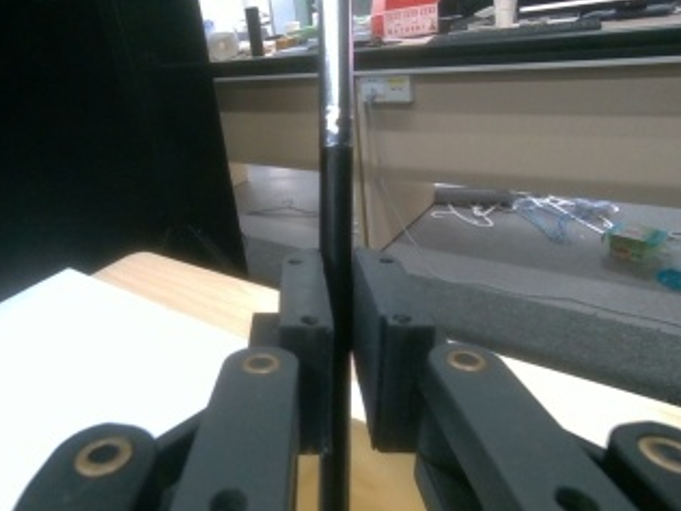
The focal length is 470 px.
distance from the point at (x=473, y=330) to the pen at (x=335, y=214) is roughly 1.4 m
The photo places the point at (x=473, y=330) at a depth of 1.4 m.
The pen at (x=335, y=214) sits 0.1 m from the camera.
